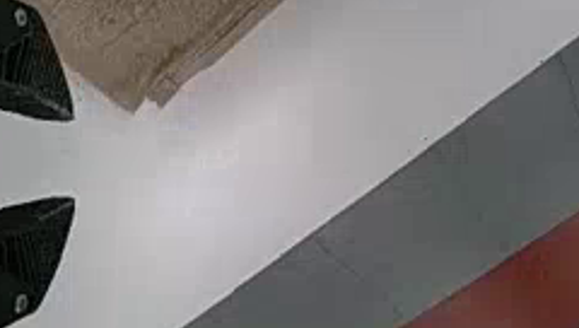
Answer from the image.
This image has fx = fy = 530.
**Question:** From this vantage point, how far off is the spot at pixel (464, 92) (centimeters)? Number only.
**Answer:** 32.1

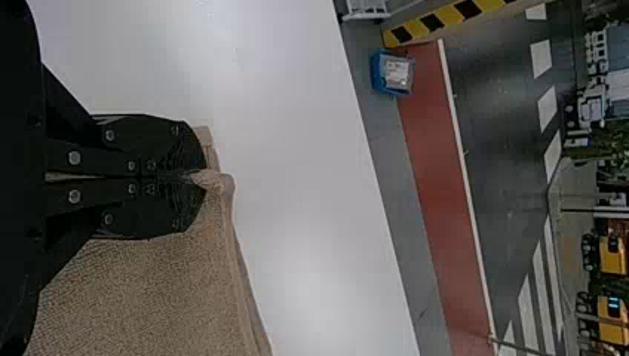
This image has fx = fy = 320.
**Question:** From this vantage point, how far off is the spot at pixel (187, 60) (centimeters)? Number only.
**Answer:** 25.1

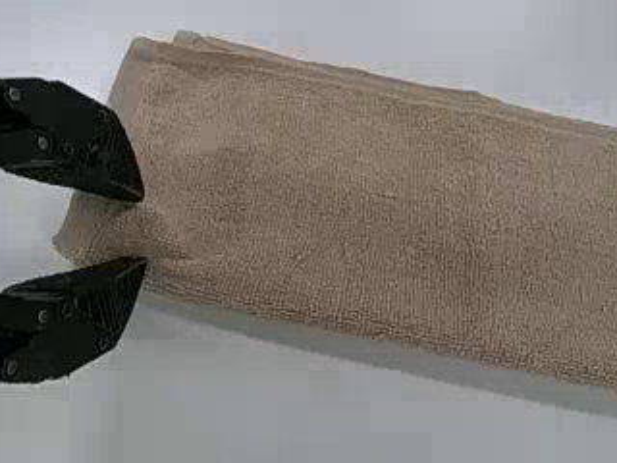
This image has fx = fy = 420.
**Question:** From this vantage point, how far off is the spot at pixel (459, 205) (centimeters)? Number only.
**Answer:** 22.3

